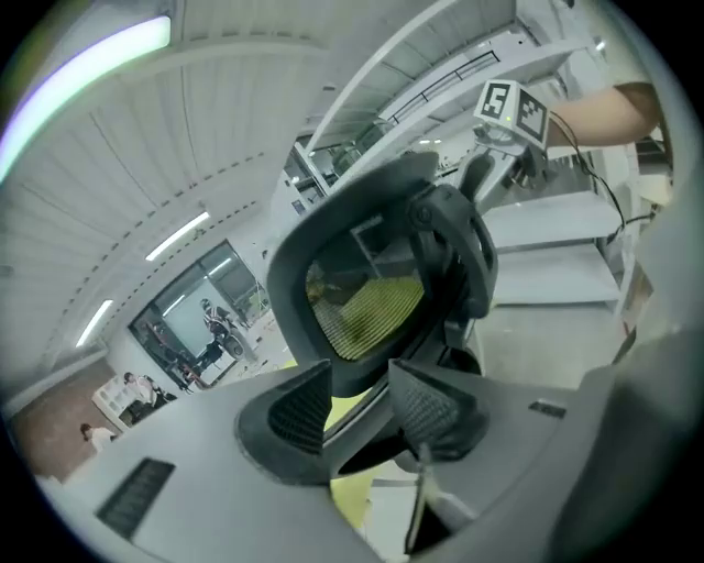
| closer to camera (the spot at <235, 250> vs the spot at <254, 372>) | The spot at <254, 372>. |
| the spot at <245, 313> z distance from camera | 12.8 feet. |
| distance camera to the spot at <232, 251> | 12.1 feet. |
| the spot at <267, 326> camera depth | 12.9 feet. |
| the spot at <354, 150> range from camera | 3.7 feet. |
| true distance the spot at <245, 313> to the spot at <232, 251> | 5.5 feet. |
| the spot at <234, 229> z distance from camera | 11.9 feet. |
